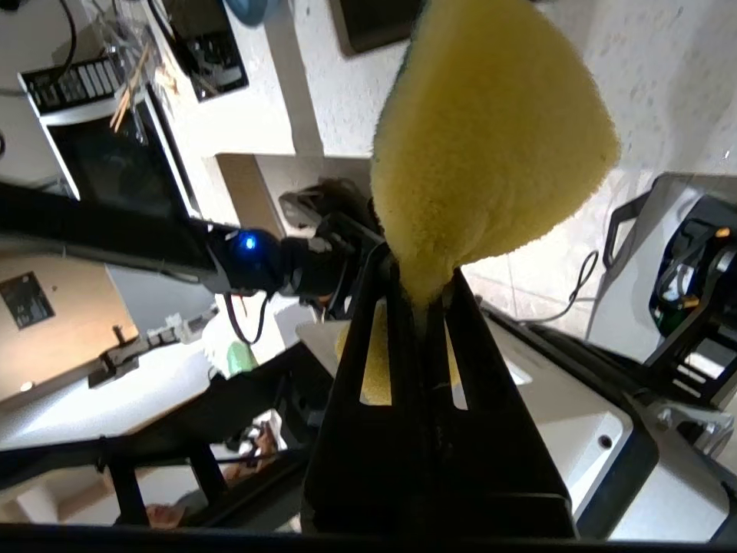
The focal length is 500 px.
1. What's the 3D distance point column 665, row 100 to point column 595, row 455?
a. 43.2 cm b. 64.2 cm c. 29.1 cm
c
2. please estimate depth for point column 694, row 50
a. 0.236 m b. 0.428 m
a
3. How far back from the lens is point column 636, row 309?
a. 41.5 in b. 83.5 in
a
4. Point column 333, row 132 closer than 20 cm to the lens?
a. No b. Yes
a
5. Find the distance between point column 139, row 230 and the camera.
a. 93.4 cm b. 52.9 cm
b
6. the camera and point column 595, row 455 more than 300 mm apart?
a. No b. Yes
b
